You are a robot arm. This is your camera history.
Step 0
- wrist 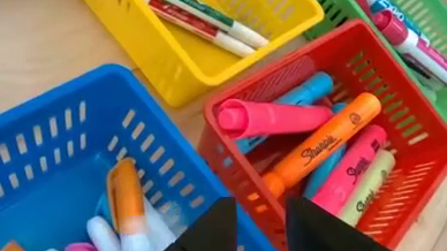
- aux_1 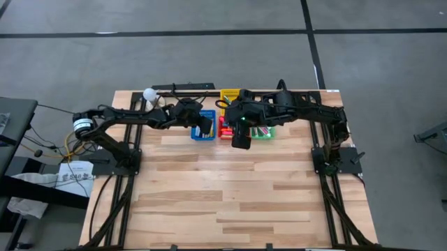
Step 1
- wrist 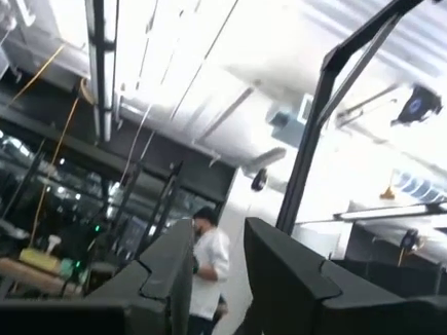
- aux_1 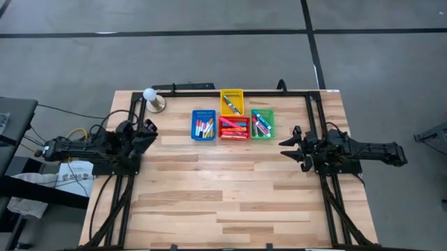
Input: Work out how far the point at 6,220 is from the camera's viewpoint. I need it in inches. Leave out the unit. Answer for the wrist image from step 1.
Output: 156.1
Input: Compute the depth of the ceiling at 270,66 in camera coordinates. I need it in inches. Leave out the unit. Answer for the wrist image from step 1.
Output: 116.8
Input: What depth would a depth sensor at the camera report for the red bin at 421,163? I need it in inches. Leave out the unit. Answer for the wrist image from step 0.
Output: 9.8
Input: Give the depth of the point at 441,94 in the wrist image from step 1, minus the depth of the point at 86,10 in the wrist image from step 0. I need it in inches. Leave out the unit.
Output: 94.1
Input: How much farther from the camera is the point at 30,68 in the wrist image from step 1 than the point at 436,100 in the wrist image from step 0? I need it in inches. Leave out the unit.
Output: 163.1
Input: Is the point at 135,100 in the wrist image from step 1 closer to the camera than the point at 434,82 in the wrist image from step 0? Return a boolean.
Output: false
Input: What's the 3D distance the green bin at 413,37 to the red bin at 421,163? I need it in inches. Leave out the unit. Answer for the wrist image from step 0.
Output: 3.6
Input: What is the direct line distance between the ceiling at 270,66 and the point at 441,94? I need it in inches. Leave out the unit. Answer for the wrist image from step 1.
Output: 51.0
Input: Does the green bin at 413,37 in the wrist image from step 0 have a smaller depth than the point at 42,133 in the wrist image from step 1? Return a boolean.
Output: true
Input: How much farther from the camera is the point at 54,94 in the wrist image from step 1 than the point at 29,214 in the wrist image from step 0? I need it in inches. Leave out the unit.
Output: 177.1
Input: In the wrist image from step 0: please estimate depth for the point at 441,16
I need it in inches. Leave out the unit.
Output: 12.6
